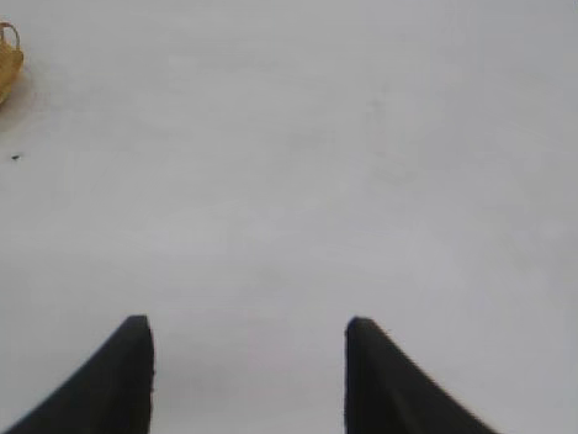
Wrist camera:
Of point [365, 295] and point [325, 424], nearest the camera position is point [325, 424].
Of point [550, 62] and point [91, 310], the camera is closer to point [91, 310].
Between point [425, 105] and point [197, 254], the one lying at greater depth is point [425, 105].
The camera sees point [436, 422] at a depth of 0.09 m.
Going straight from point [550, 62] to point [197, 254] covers 0.35 m.
